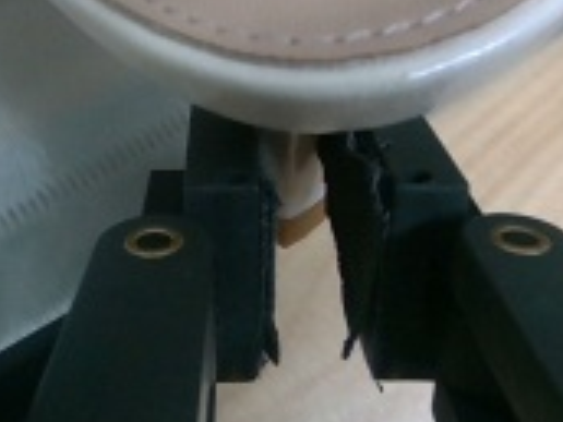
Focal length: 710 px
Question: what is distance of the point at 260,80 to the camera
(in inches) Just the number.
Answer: 3.1

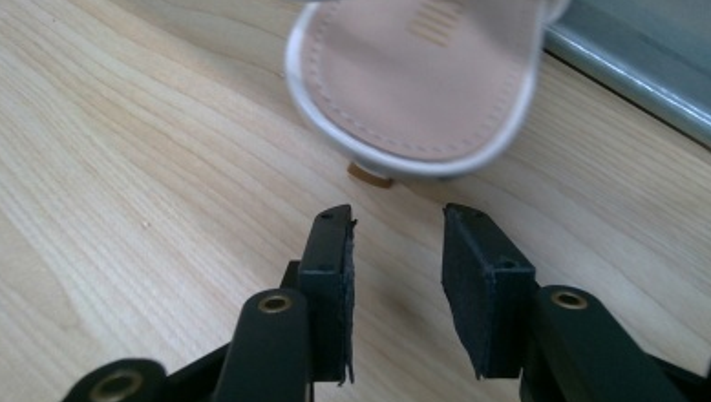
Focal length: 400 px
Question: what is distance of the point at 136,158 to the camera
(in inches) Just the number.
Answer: 5.9

